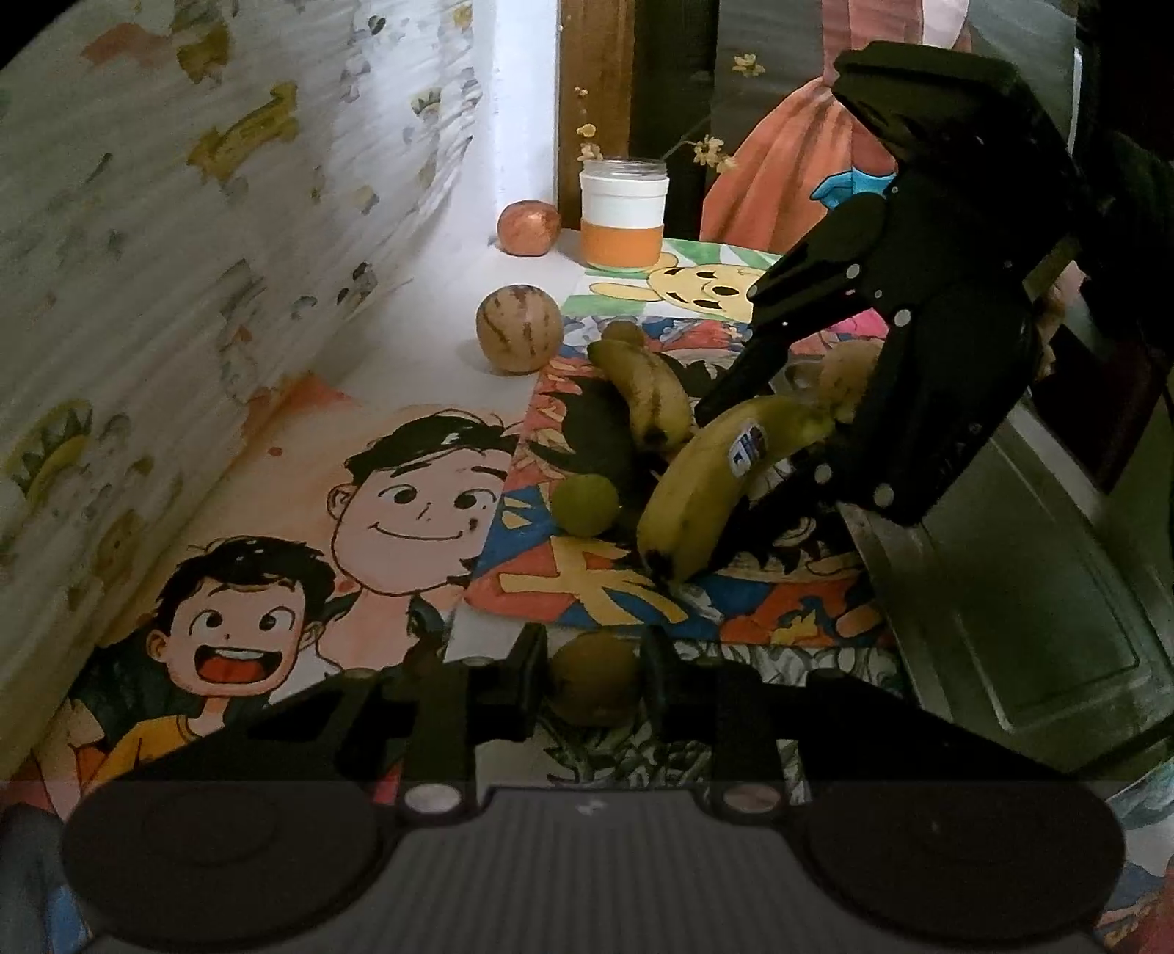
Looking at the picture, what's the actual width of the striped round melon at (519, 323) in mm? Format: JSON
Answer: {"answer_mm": 48}
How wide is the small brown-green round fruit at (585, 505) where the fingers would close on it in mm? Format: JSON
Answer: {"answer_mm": 26}
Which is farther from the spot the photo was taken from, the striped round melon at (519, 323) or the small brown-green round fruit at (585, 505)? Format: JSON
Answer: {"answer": "striped round melon"}
